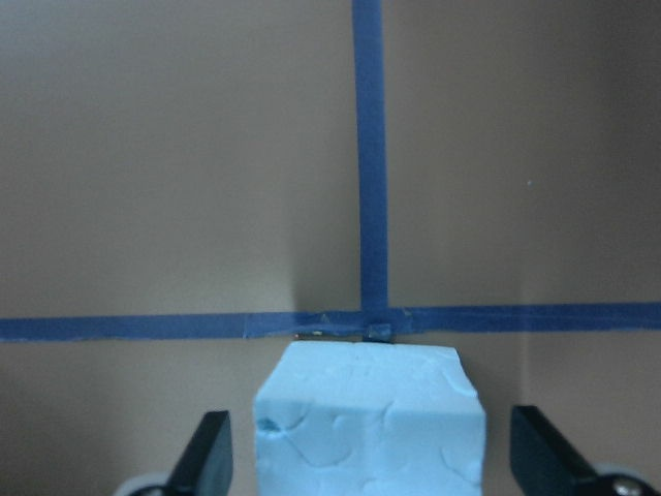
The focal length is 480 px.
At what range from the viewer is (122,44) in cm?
18.5

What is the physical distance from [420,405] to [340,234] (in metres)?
0.075

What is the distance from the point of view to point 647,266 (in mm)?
166

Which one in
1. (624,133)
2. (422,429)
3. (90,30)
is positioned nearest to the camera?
(422,429)

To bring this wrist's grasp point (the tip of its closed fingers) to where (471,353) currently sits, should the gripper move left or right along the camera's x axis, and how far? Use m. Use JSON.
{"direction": "right", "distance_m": 0.039}

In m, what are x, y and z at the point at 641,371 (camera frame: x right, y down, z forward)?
(0.110, 0.044, 0.170)

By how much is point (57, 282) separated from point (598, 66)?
0.722 ft

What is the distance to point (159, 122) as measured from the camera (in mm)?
186

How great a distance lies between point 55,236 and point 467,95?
0.557ft

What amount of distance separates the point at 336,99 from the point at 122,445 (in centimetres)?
16.4

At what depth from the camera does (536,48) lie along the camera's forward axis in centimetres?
16.6

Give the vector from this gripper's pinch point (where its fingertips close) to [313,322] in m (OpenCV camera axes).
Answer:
(-0.019, -0.029, 0.024)

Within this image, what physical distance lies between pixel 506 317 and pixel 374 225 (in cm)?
5.8

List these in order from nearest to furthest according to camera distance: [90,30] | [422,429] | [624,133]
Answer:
[422,429] → [624,133] → [90,30]

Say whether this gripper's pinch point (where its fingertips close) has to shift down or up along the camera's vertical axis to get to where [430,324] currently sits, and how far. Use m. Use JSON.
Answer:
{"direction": "up", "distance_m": 0.029}

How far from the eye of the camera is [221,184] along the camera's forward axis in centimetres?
18.4

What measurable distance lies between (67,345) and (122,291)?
0.112 ft

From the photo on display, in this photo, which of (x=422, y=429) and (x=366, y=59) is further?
(x=366, y=59)

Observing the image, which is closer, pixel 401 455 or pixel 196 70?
pixel 401 455

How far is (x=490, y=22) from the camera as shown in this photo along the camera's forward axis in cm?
16.7

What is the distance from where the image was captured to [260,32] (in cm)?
17.8

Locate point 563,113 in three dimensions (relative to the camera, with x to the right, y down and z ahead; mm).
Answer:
(80, -47, 166)

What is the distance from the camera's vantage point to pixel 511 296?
0.173 m

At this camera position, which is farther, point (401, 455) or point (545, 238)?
point (545, 238)

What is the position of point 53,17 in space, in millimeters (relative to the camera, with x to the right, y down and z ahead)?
(-110, -91, 188)

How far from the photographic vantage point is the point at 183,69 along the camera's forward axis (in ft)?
0.599

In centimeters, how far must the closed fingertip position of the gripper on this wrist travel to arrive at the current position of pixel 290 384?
3.9
